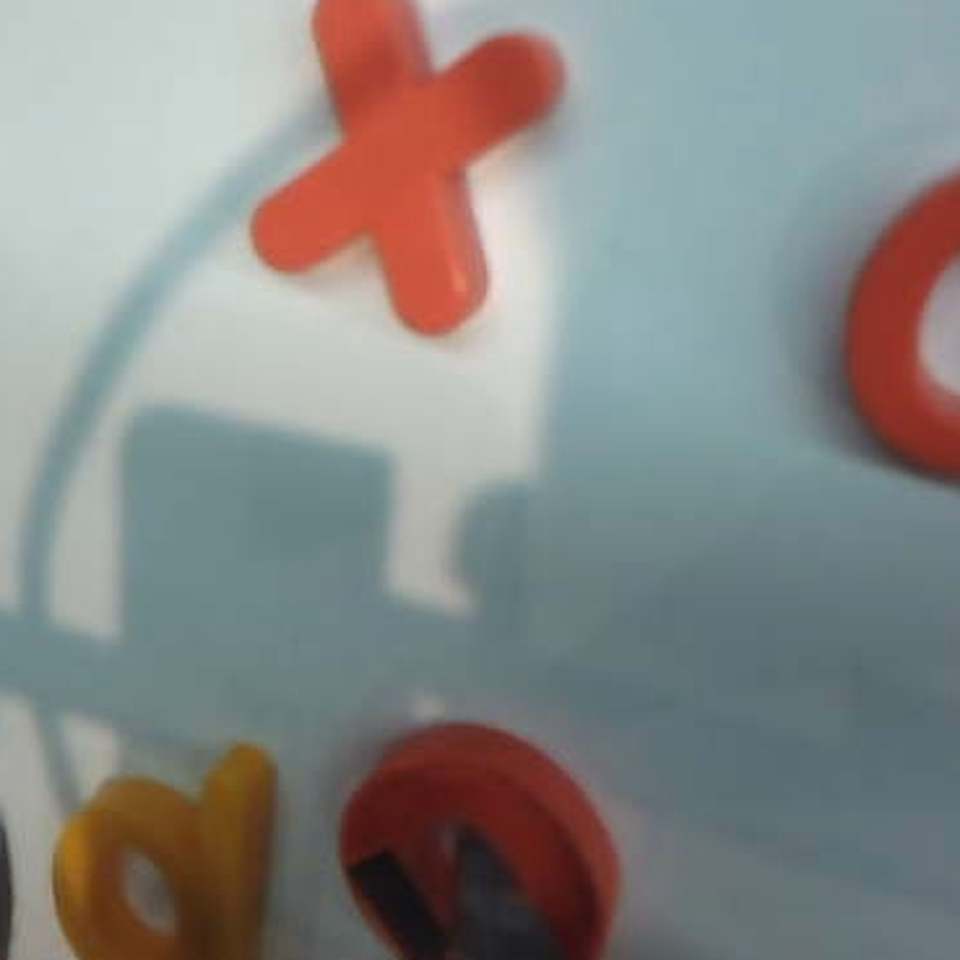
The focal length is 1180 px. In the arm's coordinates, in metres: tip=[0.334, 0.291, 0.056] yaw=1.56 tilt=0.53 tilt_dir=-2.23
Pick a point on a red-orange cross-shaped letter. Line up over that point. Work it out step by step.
Red-orange cross-shaped letter: pixel (404, 154)
Spot straight below the gripper: (335, 734)
Error right in the image ≈ 0.008 m
Error up in the image ≈ 0.055 m
Image right, in the arm's axes = (cos(yaw), sin(yaw)) = (cos(1.56), sin(1.56)) = (0.011, 1.000)
Image up, in the arm's axes = (-sin(yaw), cos(yaw)) = (-1.000, 0.011)
Move = error right · image right + error up · image up = 0.008 · (0.011, 1.000) + 0.055 · (-1.000, 0.011) = (-0.055, 0.009) m
New position = tip + move = (0.334, 0.291) + (-0.055, 0.009) = (0.279, 0.300) m
Distance to move = √((-0.055)² + 0.009²) = 0.056 m
Lined up to begin with (within 0.02 m)? 0.056 ≥ 0.02, so no
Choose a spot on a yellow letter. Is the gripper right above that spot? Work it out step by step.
Yellow letter: pixel (170, 878)
Spot straight below the gripper: (335, 734)
Error right in the image ≈ -0.017 m
Error up in the image ≈ -0.019 m
Image right, in the arm's axes = (cos(yaw), sin(yaw)) = (cos(1.56), sin(1.56)) = (0.011, 1.000)
Image up, in the arm's axes = (-sin(yaw), cos(yaw)) = (-1.000, 0.011)
Move = error right · image right + error up · image up = -0.017 · (0.011, 1.000) + (-0.019) · (-1.000, 0.011) = (0.019, -0.017) m
New position = tip + move = (0.334, 0.291) + (0.019, -0.017) = (0.353, 0.274) m
Distance to move = √(0.019² + (-0.017)²) = 0.025 m
Lined up (within 0.02 m)? 0.025 ≥ 0.02, so no
